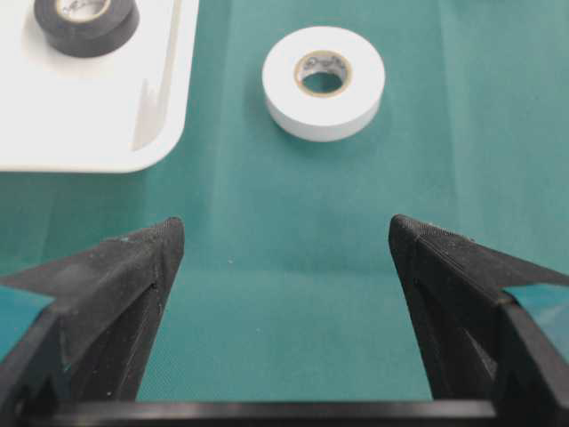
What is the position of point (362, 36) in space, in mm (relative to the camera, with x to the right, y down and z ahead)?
(59, -118, 386)

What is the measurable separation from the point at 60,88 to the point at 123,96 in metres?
0.044

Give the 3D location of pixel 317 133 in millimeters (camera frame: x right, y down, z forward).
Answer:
(26, -46, 346)

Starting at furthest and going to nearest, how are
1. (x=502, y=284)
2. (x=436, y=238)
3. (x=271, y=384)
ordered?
(x=271, y=384) → (x=436, y=238) → (x=502, y=284)

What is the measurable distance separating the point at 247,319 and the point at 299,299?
31 mm

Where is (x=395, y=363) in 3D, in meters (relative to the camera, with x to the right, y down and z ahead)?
(0.063, 0.082, 0.299)

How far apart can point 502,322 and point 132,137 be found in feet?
0.997

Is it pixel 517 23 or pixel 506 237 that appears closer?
pixel 506 237

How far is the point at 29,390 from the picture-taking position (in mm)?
88

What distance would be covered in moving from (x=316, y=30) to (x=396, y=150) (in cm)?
9.5

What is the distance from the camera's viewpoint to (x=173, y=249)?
15.8 cm

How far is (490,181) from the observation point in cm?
34.0

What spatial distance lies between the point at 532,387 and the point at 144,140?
0.305 m

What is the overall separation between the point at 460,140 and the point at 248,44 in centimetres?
15.5

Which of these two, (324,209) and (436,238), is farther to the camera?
(324,209)

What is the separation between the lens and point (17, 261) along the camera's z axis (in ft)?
1.082

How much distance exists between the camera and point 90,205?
343 millimetres

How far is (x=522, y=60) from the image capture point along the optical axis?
374 mm

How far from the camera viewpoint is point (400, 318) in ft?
1.014

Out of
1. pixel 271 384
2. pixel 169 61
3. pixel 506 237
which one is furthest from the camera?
pixel 169 61

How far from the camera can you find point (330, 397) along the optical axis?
0.294m

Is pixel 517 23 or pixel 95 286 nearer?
pixel 95 286

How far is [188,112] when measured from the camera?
367 millimetres
